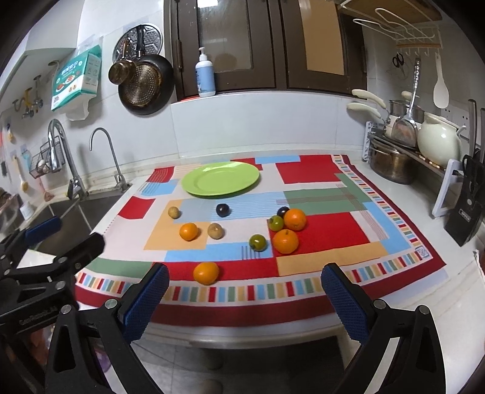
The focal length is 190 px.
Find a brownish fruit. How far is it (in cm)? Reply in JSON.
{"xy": [215, 231], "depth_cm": 32.0}
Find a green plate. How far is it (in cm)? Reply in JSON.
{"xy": [221, 178], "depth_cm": 53.6}
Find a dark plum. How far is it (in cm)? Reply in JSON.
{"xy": [222, 210], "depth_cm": 37.6}
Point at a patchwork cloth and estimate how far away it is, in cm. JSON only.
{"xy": [327, 230], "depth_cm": 32.5}
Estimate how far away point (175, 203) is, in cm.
44.7
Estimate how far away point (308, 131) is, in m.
0.595
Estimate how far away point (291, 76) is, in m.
0.535
